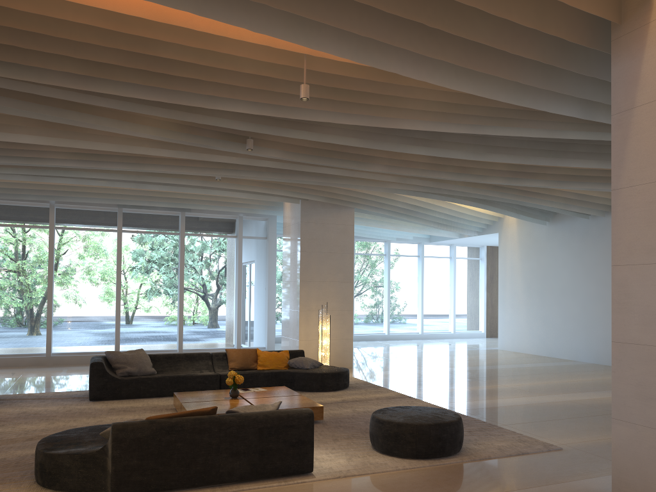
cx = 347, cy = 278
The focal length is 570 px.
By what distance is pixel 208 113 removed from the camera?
6.33m

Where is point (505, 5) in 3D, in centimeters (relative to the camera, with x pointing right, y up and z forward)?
(121, 210, 436)

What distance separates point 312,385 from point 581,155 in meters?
5.36

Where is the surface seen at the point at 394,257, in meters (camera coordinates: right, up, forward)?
(1.67, 0.77, 20.29)

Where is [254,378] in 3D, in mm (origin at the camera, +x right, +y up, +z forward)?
(-1508, -1613, 9208)

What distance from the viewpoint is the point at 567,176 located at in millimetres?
9698

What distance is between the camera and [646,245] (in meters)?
4.40

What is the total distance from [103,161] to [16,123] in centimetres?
167

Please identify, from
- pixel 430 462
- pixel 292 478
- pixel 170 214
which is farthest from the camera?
pixel 170 214

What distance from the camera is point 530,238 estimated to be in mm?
15817

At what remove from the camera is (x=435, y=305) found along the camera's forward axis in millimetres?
20960

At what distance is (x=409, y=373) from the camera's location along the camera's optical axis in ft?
38.0

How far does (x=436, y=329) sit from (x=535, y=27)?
55.6 feet

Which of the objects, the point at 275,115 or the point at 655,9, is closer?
the point at 655,9

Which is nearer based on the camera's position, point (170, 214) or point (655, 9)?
point (655, 9)

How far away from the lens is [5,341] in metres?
12.1

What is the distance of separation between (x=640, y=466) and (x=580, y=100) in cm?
370

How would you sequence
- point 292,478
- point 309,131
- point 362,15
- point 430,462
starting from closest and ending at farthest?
point 362,15 < point 292,478 < point 430,462 < point 309,131

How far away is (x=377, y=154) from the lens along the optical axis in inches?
332

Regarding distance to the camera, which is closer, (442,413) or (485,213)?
(442,413)

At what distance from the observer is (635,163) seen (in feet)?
14.8

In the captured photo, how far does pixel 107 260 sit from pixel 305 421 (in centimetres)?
961

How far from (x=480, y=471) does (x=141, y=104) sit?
5.01 metres
